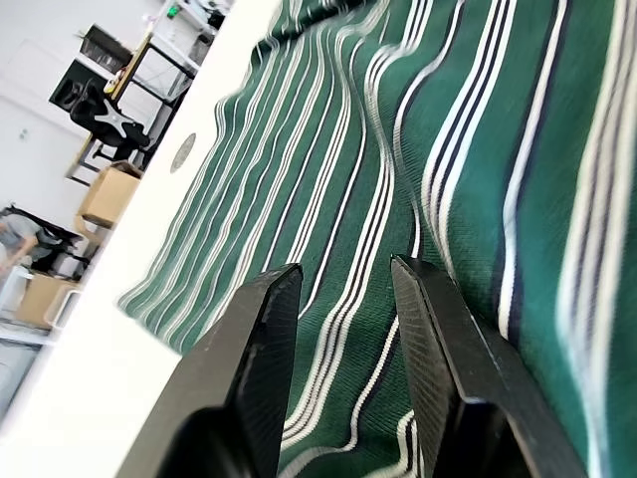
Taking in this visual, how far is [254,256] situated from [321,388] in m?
0.095

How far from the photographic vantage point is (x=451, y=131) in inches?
3.84

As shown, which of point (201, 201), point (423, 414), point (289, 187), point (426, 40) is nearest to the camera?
point (423, 414)

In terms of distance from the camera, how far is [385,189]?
5.09 inches

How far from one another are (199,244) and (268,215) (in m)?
0.085

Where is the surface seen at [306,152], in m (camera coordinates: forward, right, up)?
(0.188, -0.015, 0.064)

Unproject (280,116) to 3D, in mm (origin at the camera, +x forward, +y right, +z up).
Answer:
(238, -39, 110)

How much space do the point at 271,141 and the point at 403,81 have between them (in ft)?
0.434

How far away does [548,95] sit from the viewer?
0.085 m

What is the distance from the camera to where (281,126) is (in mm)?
230

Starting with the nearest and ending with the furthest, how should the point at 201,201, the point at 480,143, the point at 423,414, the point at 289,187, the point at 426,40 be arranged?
the point at 423,414 < the point at 480,143 < the point at 426,40 < the point at 289,187 < the point at 201,201

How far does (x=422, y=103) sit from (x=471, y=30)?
3.8 cm

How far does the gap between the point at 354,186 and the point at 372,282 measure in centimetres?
5.2

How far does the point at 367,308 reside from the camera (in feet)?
0.368

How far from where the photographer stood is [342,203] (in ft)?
0.481

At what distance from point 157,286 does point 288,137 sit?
168 mm

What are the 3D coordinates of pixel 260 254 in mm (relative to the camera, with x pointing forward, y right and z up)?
(178, -41, 1)

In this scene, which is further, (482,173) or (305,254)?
(305,254)

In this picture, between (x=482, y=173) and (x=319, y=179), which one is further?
(x=319, y=179)

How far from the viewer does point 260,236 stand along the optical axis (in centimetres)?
18.6

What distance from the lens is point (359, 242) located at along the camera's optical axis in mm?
130

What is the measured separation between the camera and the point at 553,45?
0.293 ft

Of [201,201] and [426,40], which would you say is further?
[201,201]
